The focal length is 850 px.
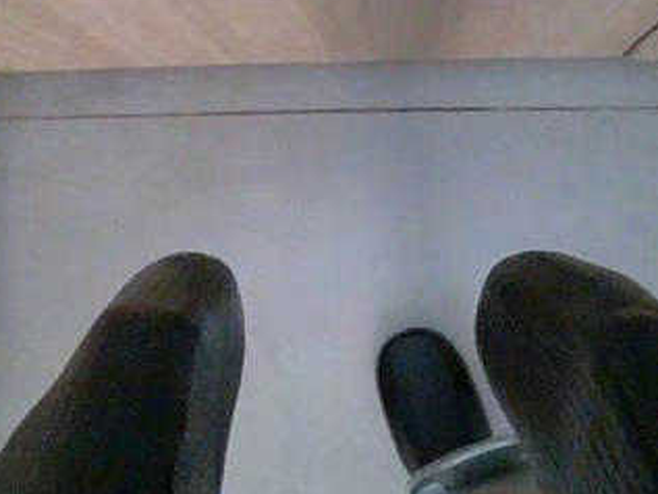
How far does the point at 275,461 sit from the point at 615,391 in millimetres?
634

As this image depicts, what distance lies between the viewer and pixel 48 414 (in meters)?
0.066

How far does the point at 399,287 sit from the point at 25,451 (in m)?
0.606

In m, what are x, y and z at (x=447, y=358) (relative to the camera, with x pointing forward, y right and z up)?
(0.652, 0.091, -0.085)

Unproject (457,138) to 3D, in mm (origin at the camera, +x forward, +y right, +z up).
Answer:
(653, 99, 84)

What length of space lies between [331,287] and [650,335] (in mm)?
598

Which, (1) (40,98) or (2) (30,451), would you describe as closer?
(2) (30,451)

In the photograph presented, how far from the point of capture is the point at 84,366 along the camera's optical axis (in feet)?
0.230

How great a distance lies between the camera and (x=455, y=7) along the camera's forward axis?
0.471 m

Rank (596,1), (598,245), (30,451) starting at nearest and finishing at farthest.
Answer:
1. (30,451)
2. (596,1)
3. (598,245)

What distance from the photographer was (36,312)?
0.692 metres

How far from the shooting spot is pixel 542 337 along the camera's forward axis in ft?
0.274

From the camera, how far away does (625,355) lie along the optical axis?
7.0 centimetres

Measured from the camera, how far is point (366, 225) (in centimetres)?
66.4

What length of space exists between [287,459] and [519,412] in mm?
605

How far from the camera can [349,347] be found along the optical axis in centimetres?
67.0

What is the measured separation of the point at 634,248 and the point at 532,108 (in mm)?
131

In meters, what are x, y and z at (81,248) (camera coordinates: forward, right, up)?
(0.686, -0.202, -0.001)

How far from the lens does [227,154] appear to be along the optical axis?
67.0cm

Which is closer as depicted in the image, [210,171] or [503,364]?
[503,364]

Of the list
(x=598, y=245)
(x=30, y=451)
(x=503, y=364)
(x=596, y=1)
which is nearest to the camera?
(x=30, y=451)

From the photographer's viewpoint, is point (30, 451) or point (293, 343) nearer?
point (30, 451)

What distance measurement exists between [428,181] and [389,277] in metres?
0.081
